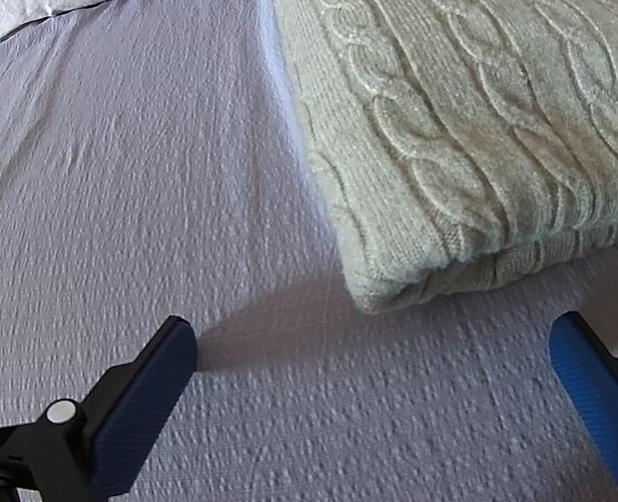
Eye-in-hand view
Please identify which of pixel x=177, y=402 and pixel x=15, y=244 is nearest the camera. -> pixel x=177, y=402
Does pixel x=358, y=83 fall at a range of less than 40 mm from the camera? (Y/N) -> N
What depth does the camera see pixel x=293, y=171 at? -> 149 mm
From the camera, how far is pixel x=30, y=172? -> 172 mm
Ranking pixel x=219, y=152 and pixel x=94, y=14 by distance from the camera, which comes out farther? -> pixel x=94, y=14
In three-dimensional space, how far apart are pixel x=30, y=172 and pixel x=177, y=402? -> 137 mm
